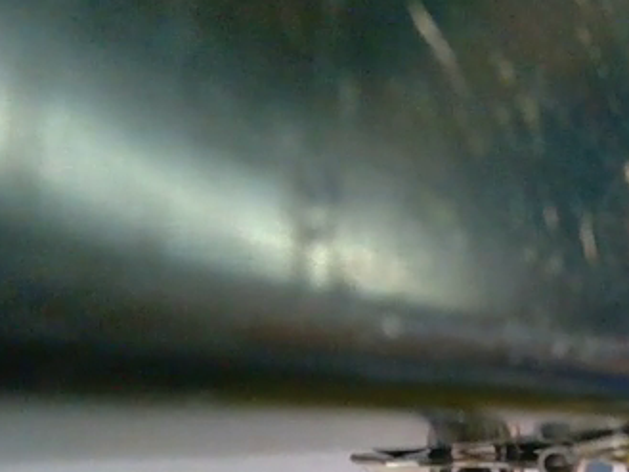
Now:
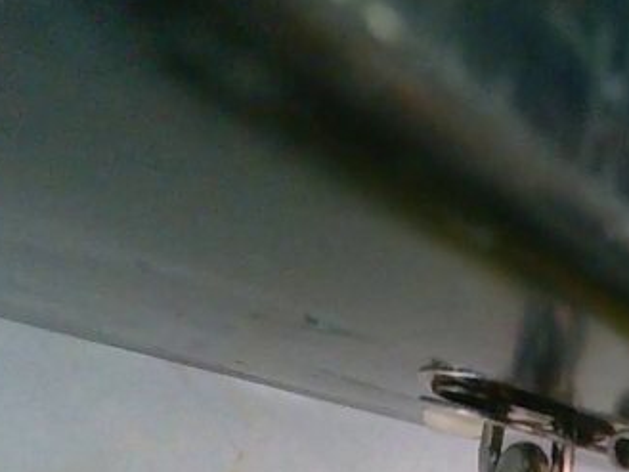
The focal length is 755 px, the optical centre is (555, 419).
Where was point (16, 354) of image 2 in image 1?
out of view
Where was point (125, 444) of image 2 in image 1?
out of view
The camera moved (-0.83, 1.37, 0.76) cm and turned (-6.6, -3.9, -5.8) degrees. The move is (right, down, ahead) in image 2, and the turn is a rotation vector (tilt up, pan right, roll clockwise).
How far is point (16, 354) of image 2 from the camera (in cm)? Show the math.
In image 1: out of view, so can't triangulate
Depth by eye ≈ 8.2 cm
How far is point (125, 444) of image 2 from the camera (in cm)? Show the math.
In image 1: out of view, so can't triangulate
Depth by eye ≈ 9.2 cm
